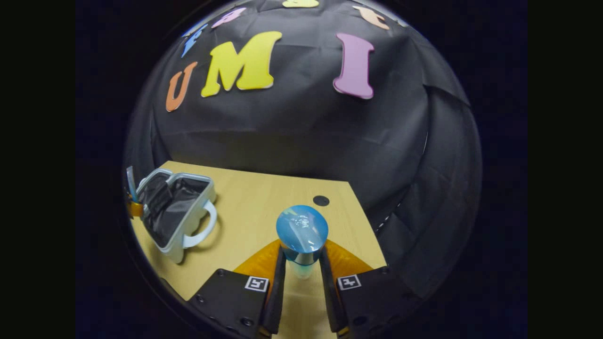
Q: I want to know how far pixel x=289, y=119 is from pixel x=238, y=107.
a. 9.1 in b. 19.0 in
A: a
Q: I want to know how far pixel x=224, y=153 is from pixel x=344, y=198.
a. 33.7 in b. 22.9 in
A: b
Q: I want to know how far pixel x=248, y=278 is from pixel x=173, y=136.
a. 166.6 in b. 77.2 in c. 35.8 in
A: c
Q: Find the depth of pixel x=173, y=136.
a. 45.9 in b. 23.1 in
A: b
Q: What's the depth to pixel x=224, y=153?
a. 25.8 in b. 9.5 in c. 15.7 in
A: a
